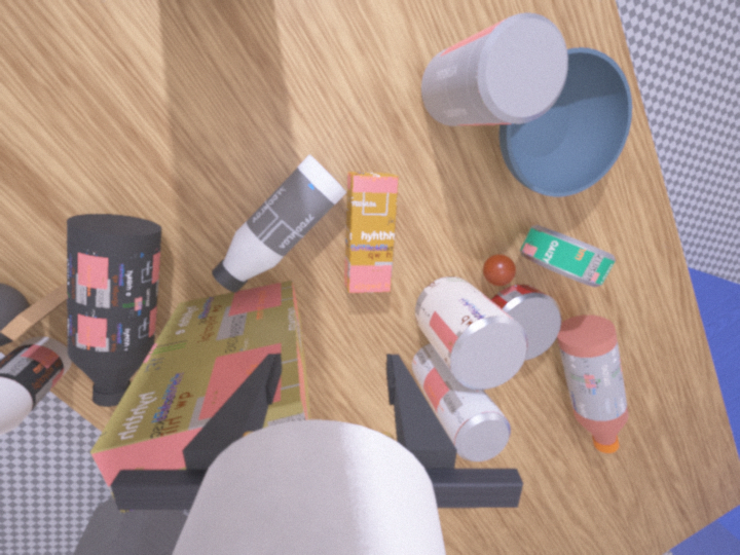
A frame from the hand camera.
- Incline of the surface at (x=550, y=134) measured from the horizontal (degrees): 0
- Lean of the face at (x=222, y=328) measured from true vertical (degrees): 0
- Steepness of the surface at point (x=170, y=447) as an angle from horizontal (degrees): 0
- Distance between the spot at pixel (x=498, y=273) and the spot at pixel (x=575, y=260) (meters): 0.07
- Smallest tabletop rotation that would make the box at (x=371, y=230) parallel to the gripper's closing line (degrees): 88
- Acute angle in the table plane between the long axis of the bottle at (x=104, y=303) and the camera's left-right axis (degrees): 77
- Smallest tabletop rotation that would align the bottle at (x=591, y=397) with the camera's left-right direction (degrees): 69
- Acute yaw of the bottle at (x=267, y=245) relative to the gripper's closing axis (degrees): 45
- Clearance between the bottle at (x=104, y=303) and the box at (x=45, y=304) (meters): 0.01
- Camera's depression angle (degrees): 67
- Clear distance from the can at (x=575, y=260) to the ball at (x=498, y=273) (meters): 0.01
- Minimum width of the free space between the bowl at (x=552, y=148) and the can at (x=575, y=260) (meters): 0.03
